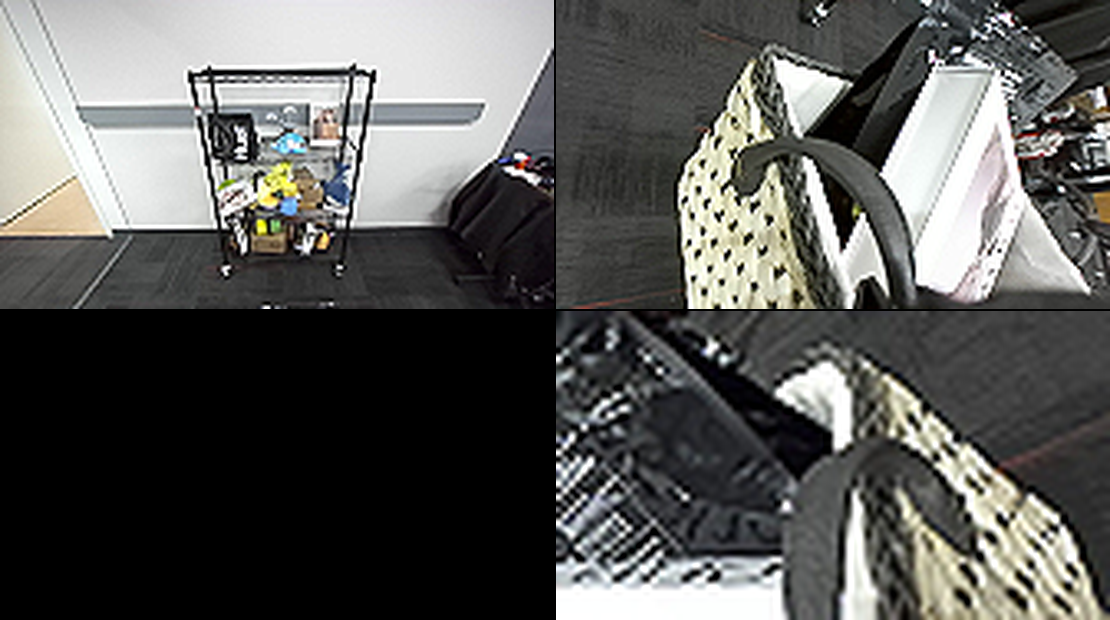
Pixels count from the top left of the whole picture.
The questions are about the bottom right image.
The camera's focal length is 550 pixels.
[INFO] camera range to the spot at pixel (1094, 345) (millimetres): 881
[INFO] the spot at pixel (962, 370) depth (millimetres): 1003
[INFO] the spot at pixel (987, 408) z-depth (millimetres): 967
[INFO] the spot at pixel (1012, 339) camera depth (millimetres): 958
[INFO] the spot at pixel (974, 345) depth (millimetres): 998
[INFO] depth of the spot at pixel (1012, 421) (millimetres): 938
